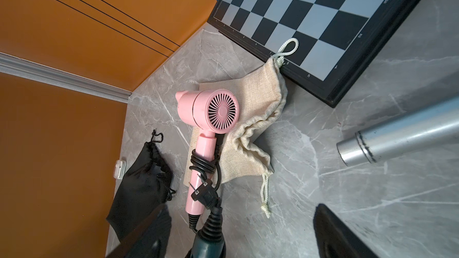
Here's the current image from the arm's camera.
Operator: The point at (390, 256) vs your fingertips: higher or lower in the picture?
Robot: The point at (390, 256) is lower in the picture.
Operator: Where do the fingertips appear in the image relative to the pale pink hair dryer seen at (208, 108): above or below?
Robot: The fingertips appear below the pale pink hair dryer seen at (208, 108) in the image.
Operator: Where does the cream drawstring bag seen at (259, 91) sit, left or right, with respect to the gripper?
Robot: I'd say right.
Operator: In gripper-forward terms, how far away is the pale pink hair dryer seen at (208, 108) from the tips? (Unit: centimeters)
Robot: The pale pink hair dryer seen at (208, 108): 17.0 centimeters.
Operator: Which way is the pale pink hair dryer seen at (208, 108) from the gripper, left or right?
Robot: It's left for the pale pink hair dryer seen at (208, 108).
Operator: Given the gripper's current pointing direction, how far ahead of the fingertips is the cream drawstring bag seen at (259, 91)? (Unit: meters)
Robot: That'd be 0.183 meters.
